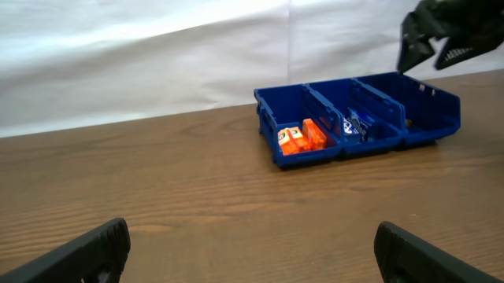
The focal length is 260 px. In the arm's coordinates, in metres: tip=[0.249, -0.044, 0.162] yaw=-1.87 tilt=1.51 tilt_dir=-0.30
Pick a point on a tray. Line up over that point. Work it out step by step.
Tray: pixel (370, 145)
Where the gripper would land: below the picture
Gap right in the picture ≈ 0.165 m
Gap up in the picture ≈ 0.281 m
Picture right, in the arm's axes = (cos(yaw), sin(yaw)) = (cos(-1.87), sin(-1.87)) = (-0.295, -0.956)
Picture up, in the arm's axes = (-sin(yaw), cos(yaw)) = (0.956, -0.295)
Move = gap right · picture right + gap up · picture up = 0.165 · (-0.295, -0.956) + 0.281 · (0.956, -0.295) = (0.220, -0.241) m
Target = tip + move = (0.249, -0.044) + (0.220, -0.241) = (0.469, -0.285) m
Distance to move = √(0.220² + (-0.241)²) = 0.326 m
Already lined up (within 0.02 m)? 0.326 ≥ 0.02, so no
